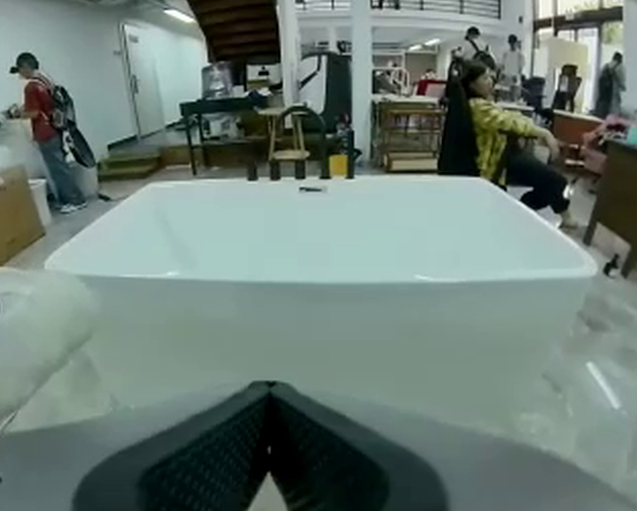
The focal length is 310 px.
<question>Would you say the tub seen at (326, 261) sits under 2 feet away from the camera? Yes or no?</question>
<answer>no</answer>
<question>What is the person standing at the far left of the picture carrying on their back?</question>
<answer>The person is carrying a backpack.</answer>
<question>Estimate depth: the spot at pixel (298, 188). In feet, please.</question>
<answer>3.8 feet</answer>
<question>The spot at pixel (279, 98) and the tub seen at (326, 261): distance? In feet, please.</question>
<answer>10.0 feet</answer>
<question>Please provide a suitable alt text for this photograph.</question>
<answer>A white bathtub stands in a busy indoor workspace with people and furniture in the background, viewed from above a dark gripper.</answer>
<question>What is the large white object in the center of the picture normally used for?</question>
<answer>It is normally used for bathing.</answer>
